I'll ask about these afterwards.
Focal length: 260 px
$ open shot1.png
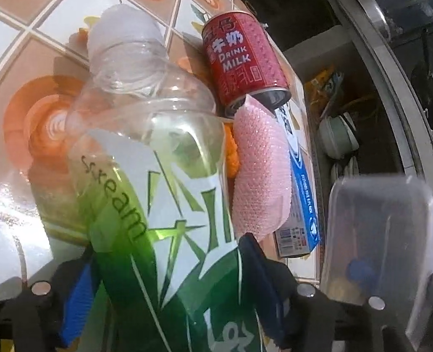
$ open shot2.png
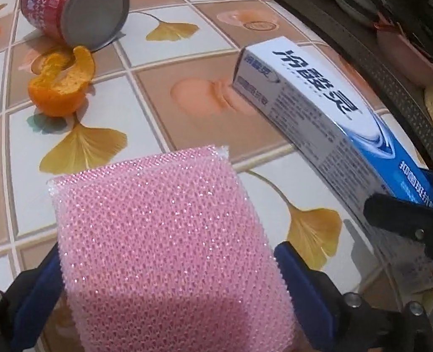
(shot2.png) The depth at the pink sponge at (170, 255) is 88 millimetres.
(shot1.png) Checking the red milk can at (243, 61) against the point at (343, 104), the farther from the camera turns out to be the point at (343, 104).
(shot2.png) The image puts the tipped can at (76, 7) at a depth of 130 millimetres.
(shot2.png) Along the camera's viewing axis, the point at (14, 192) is 111 millimetres out.
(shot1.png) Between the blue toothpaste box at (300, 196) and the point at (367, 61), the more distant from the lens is the point at (367, 61).
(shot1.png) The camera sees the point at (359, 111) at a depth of 1177 millimetres.
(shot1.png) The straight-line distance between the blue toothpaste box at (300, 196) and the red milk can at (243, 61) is 137 millimetres.
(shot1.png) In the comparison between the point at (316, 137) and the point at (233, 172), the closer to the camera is the point at (233, 172).
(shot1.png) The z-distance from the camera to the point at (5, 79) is 89 millimetres.
